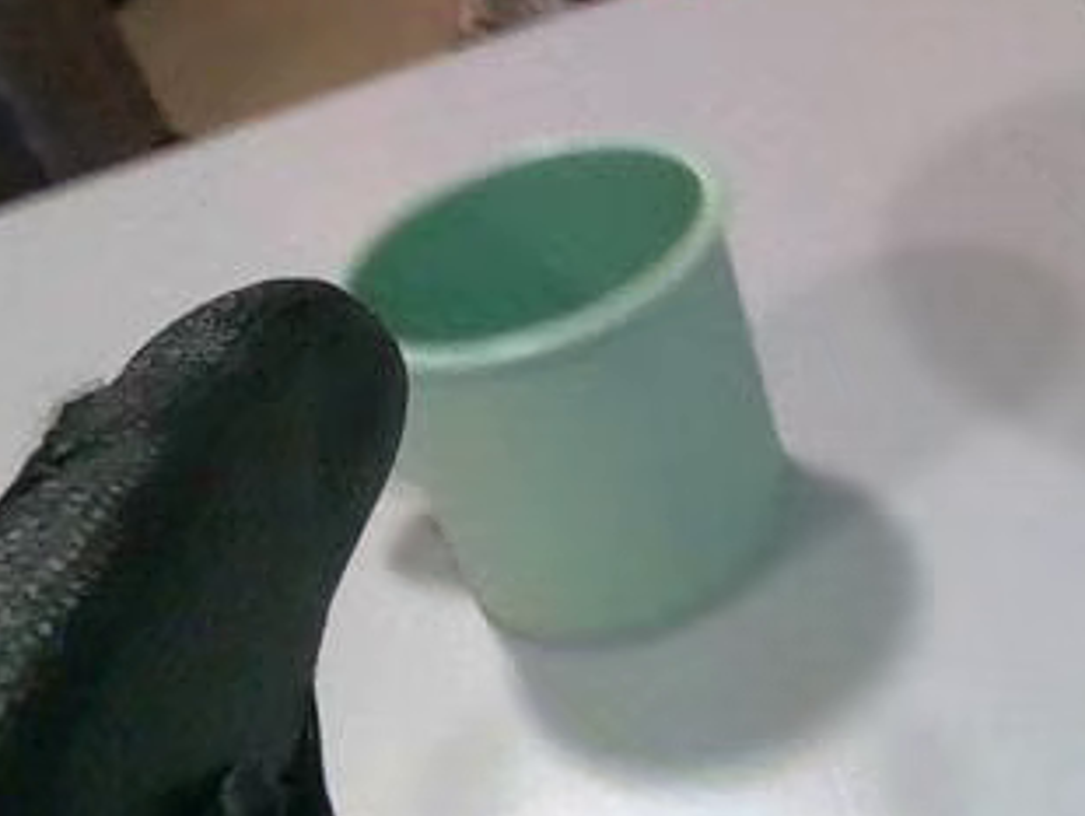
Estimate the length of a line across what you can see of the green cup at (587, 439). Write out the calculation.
True size: about 10.6 cm
Opposite edges: (515, 163), (637, 630)
Size in the image = sqrt((637 - 515)^2 + (630 - 163)^2) = 483 px
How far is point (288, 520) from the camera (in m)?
0.080
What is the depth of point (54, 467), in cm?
7.2
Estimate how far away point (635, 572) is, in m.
0.287
